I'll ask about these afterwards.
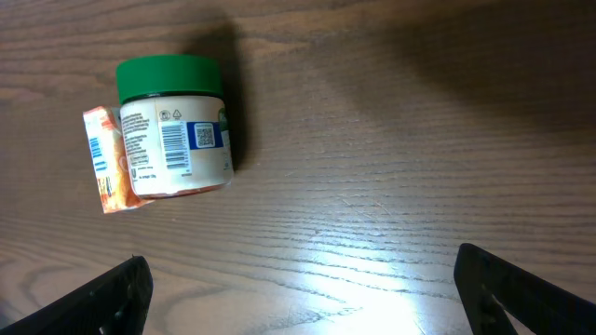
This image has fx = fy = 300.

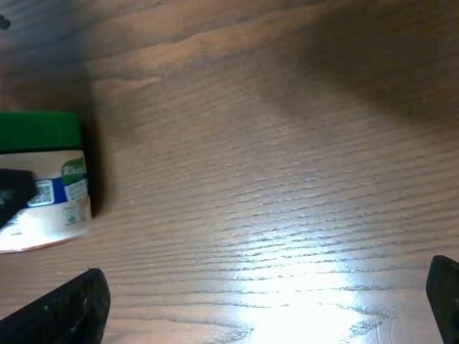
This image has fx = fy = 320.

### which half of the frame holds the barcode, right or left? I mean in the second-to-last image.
Left

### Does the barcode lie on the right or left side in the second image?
Left

